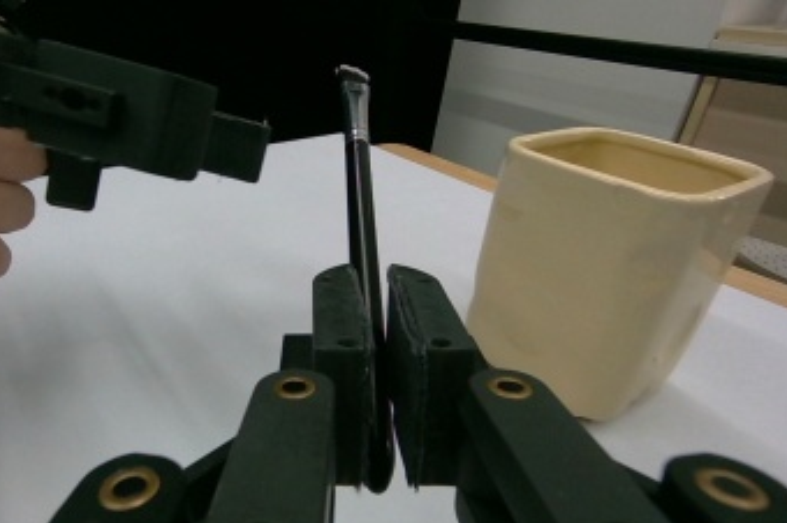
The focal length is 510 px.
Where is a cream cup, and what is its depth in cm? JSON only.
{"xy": [612, 267], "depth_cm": 18.1}
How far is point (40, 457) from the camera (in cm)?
19.3
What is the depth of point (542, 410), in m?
0.064
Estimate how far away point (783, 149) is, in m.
1.081
